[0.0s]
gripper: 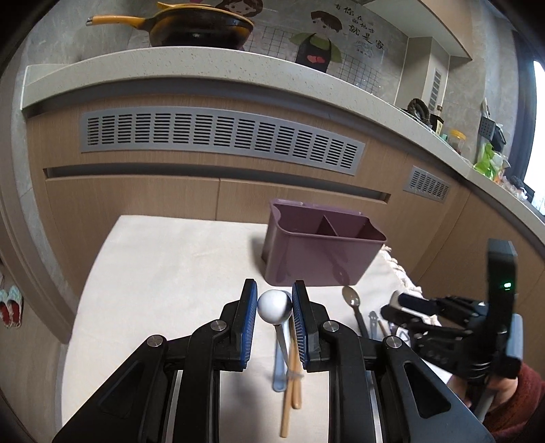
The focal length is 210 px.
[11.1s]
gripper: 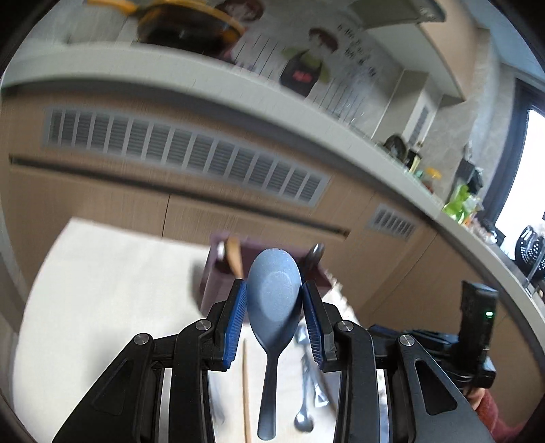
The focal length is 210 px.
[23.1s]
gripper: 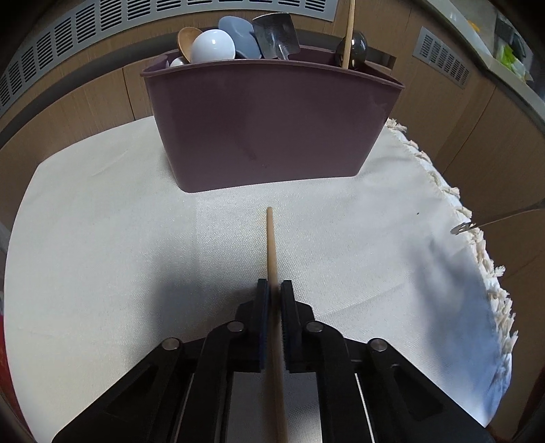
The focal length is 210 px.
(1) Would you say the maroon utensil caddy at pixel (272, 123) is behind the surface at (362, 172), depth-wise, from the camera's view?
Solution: nope
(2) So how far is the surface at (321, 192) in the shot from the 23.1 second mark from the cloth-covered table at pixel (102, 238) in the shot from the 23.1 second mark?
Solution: Roughly 19.3 centimeters in a straight line.
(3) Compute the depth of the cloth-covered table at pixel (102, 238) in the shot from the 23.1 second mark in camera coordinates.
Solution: Somewhere near 13.0 centimeters.
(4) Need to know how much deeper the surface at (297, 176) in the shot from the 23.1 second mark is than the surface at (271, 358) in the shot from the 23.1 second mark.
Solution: It's 7.1 centimeters deeper.
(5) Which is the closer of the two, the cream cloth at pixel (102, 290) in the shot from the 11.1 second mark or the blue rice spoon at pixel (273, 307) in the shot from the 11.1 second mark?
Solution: The nearer one is the blue rice spoon.
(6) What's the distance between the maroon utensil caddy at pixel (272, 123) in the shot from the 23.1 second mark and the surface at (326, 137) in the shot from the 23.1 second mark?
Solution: 4.5 centimeters
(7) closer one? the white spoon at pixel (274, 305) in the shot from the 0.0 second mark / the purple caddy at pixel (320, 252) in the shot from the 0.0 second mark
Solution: The closer one is the white spoon.
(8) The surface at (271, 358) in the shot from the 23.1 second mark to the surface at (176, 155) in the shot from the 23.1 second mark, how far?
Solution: Looks like 14.6 centimeters.
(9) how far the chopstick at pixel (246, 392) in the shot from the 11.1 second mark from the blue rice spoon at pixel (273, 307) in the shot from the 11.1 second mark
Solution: They're about 19.7 centimeters apart.
